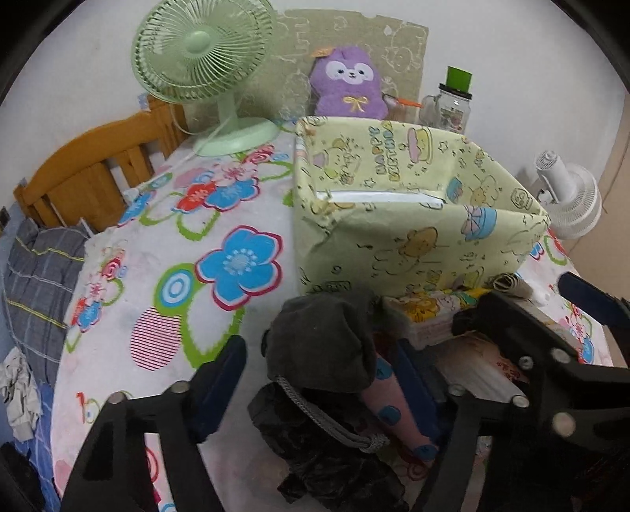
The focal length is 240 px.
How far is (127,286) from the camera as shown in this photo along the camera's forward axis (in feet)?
0.642

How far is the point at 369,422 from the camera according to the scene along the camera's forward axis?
0.444 ft

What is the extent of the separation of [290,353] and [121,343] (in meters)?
0.173

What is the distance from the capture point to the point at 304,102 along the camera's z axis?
448mm

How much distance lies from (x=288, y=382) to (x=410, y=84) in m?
0.624

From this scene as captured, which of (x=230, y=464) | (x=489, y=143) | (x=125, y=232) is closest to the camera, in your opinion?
(x=230, y=464)

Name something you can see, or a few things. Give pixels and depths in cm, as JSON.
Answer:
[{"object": "pink sock", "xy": [394, 409], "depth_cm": 12.1}, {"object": "box", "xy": [397, 244], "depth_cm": 12.3}, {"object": "grey sock", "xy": [320, 338], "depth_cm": 10.9}]

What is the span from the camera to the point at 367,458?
0.103 m

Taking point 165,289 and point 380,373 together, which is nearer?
point 380,373

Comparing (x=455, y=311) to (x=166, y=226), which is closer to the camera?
(x=455, y=311)

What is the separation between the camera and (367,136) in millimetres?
211

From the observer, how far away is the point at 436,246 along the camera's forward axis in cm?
12.7

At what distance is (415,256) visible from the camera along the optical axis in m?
0.133

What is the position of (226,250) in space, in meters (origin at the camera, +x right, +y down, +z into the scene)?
(-0.090, -0.025, 0.225)

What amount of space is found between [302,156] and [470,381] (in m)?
0.183

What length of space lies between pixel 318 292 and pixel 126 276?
0.216 meters

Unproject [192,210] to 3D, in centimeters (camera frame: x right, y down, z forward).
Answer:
(-15.6, -8.1, 26.6)

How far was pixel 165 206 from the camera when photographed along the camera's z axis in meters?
0.274
